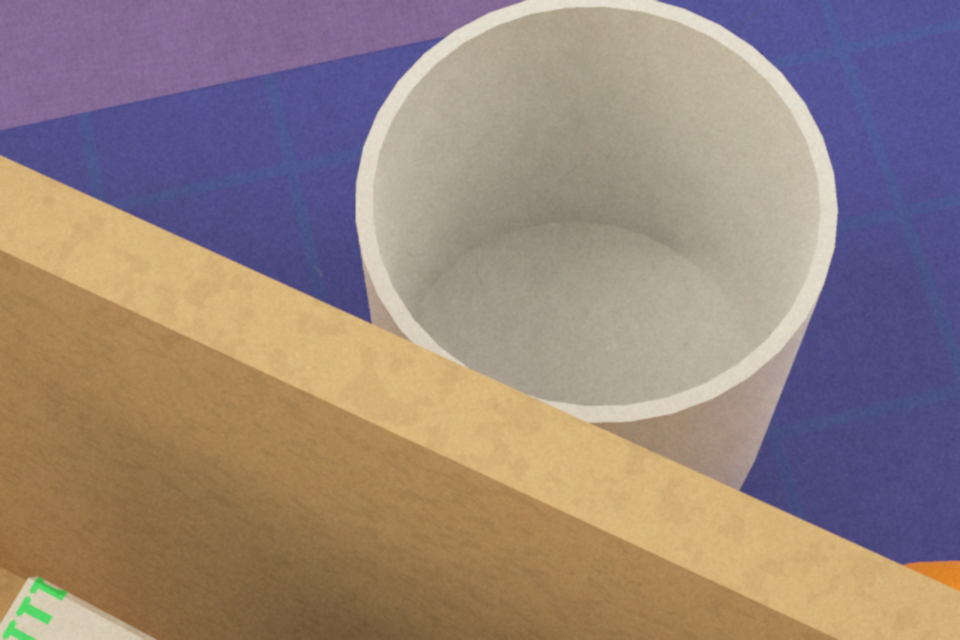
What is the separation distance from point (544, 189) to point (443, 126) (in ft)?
0.177

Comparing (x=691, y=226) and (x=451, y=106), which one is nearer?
(x=451, y=106)

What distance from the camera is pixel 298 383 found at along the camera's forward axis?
0.185m

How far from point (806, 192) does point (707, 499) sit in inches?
6.84

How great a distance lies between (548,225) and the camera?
0.432 metres

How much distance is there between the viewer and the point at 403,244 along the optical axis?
0.386 m

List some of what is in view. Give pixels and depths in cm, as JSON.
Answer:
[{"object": "mug", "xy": [604, 220], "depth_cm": 43.0}]

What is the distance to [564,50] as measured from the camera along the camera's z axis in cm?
36.3

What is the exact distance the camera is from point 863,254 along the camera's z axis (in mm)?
433

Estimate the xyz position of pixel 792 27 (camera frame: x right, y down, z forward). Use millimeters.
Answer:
(77, -72, 458)

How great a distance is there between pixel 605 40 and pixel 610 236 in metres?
0.080

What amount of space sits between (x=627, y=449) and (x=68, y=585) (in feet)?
0.733

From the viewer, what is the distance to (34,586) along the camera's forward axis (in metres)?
0.227

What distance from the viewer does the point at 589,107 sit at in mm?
384

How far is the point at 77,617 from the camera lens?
0.745ft

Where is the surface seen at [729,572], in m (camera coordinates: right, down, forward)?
(0.024, 0.024, 0.177)

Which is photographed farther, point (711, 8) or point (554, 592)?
point (711, 8)

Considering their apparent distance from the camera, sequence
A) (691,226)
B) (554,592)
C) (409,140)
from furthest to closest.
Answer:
(691,226)
(409,140)
(554,592)
